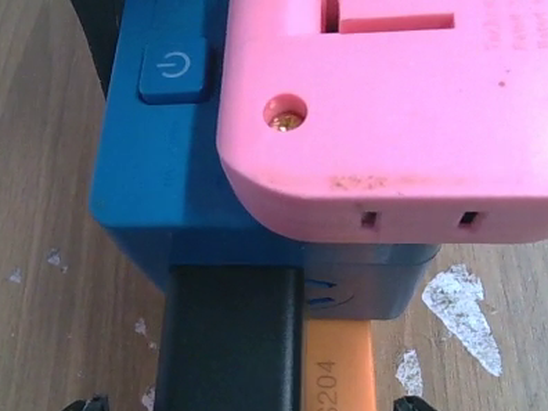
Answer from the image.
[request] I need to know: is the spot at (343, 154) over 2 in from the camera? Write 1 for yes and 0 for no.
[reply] 1
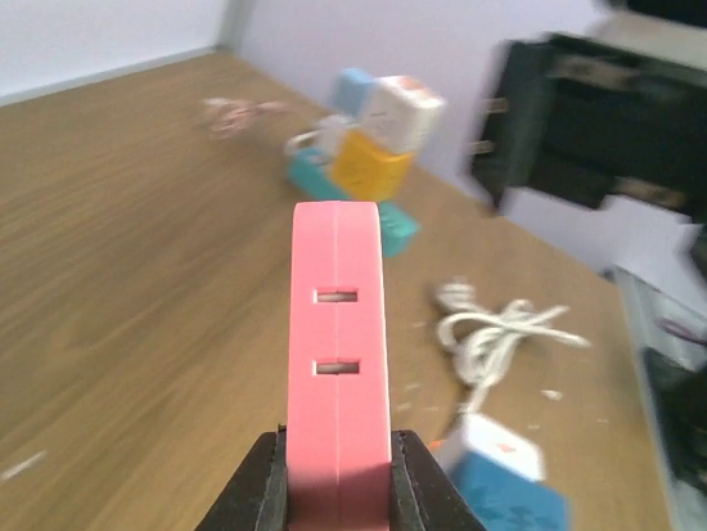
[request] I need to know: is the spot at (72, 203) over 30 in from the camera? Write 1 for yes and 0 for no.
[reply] 0
